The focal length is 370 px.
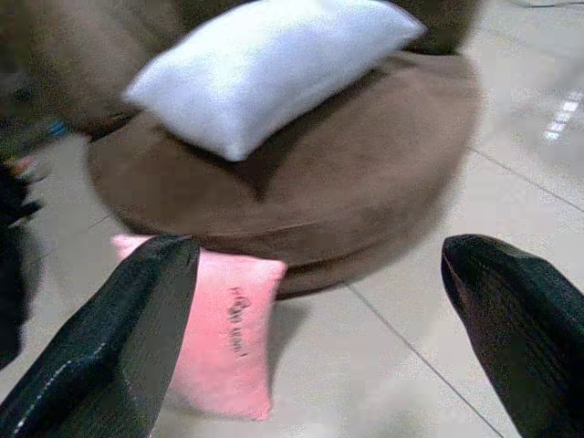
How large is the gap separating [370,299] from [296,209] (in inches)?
14.40

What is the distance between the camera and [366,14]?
0.58m

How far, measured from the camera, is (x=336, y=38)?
54.1 centimetres

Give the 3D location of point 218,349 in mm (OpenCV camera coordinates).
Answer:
(-114, 211, 582)

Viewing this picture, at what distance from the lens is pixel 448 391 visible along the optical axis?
27.47 inches

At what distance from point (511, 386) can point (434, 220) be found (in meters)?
0.90

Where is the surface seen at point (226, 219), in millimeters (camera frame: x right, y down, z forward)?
(-99, 4, 573)

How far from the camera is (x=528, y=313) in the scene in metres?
0.07

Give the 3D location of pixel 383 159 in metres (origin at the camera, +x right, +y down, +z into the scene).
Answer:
(0.147, -0.091, 0.581)

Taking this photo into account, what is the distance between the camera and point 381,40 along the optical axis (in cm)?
59.1

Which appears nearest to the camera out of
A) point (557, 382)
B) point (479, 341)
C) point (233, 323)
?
point (557, 382)

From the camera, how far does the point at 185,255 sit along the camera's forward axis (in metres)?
0.09

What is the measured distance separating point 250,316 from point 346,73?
39.7cm

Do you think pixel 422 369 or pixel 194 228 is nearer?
pixel 194 228

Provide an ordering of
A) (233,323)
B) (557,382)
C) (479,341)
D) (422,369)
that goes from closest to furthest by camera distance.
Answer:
(557,382) < (479,341) < (233,323) < (422,369)

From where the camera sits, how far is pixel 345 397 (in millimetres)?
714

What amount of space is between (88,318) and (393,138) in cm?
58.8

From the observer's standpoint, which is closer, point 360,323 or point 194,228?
point 194,228

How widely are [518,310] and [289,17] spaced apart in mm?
565

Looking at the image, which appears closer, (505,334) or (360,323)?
(505,334)

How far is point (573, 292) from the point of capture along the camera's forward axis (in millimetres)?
65

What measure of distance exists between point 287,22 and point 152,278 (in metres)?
0.55

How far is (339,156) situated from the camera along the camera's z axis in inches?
22.84
